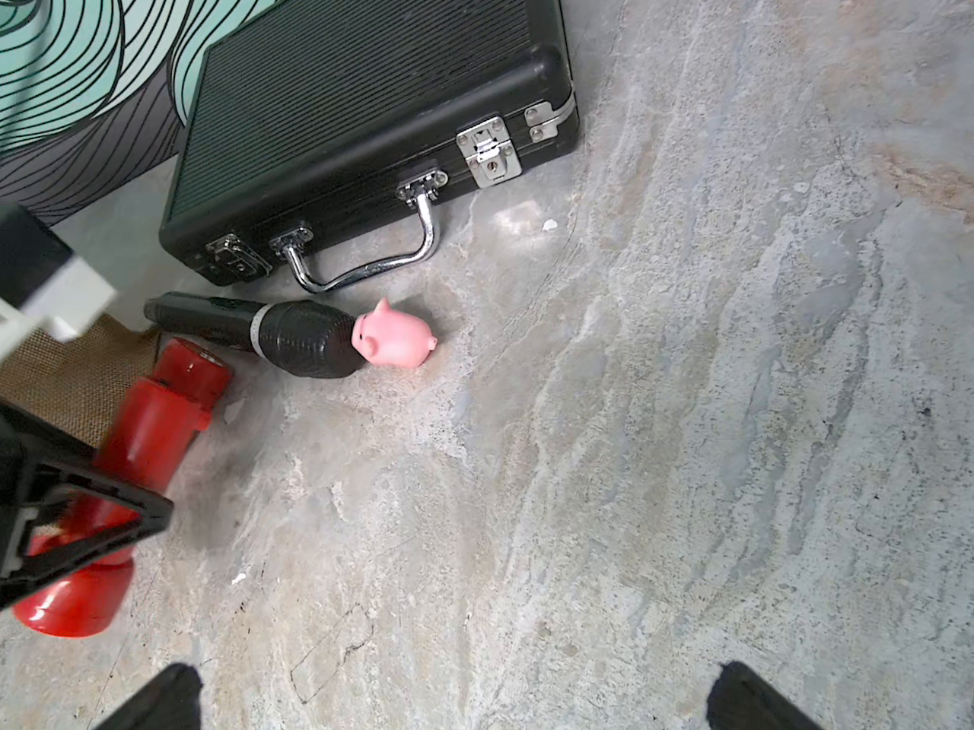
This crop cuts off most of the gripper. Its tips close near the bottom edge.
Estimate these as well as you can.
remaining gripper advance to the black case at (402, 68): 12.0 in
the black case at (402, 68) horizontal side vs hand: left
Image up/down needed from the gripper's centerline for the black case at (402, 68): up
